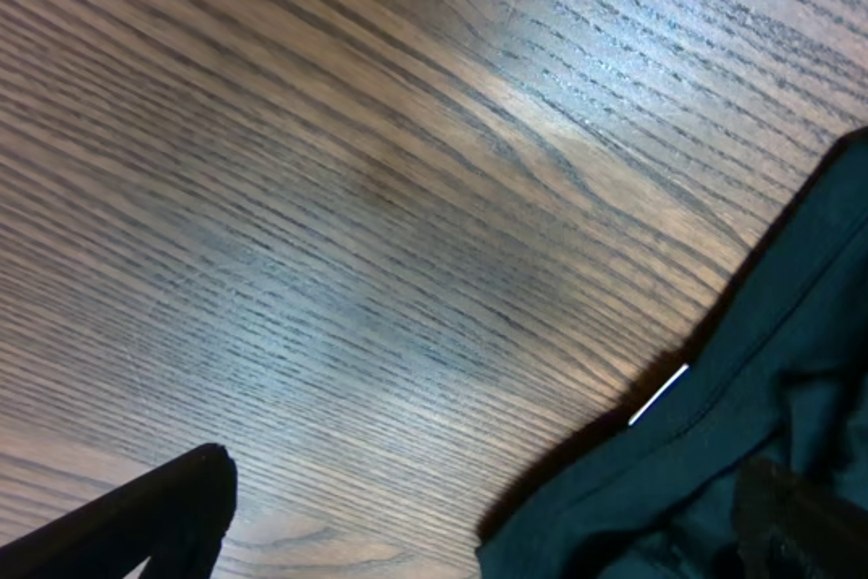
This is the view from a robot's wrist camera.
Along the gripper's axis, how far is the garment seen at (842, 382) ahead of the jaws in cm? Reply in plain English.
Estimated 6.3 cm.
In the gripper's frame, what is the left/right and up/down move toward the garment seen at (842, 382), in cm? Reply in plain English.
It's 11.2 cm to the right and 2.5 cm down.
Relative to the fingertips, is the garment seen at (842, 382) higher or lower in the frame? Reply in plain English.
The garment seen at (842, 382) is higher in the frame.
